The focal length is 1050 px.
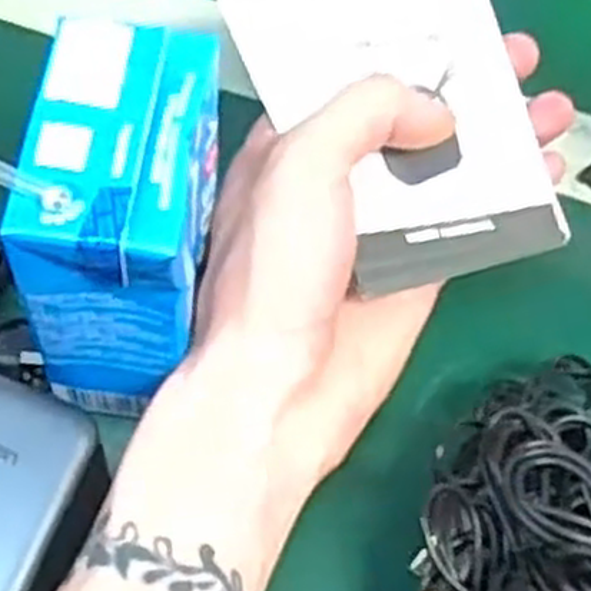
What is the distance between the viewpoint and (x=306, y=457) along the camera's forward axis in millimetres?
291

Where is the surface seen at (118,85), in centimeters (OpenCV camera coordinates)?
(-4.3, -5.1, 25.5)

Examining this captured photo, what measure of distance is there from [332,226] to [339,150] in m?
0.021

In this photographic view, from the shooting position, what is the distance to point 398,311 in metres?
0.327

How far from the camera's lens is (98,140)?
0.810ft

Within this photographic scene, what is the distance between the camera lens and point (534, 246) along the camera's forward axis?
33.0 centimetres

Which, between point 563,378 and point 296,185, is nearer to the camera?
point 296,185

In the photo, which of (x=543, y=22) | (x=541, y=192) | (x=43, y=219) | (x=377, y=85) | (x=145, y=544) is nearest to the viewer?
(x=43, y=219)

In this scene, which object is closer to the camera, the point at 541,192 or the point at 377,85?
the point at 377,85

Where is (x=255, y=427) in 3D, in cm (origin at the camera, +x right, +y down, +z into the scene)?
(-1.1, 3.5, 27.8)

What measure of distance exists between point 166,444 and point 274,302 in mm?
47

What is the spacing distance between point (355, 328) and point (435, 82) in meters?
0.081

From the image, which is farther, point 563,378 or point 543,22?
point 543,22

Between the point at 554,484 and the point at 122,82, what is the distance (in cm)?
15.2

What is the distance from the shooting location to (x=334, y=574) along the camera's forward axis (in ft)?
1.041

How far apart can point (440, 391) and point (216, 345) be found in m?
0.094

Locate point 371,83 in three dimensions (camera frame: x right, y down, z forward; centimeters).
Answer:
(2.0, -5.8, 29.9)

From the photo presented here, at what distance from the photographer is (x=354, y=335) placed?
30.9 cm

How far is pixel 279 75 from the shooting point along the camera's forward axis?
12.78 inches

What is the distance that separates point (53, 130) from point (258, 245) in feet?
0.207

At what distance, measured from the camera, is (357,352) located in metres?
0.308

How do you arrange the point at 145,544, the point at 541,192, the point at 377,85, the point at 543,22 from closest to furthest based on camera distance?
the point at 145,544, the point at 377,85, the point at 541,192, the point at 543,22

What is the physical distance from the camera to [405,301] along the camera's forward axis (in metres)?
0.329
